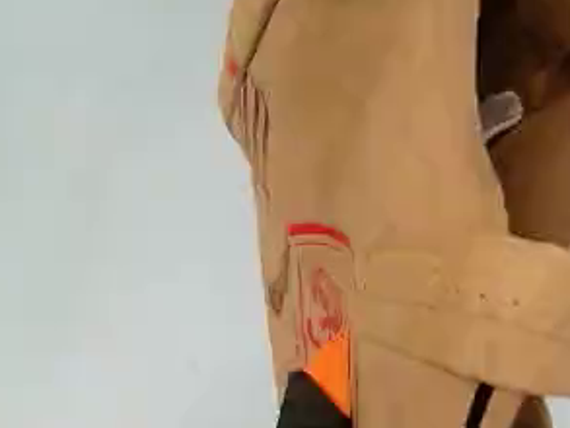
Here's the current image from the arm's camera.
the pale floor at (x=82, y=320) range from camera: 1245 millimetres
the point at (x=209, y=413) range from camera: 1065 millimetres
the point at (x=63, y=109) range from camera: 1417 millimetres
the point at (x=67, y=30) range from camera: 1477 millimetres
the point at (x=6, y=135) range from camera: 1474 millimetres
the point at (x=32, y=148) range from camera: 1428 millimetres
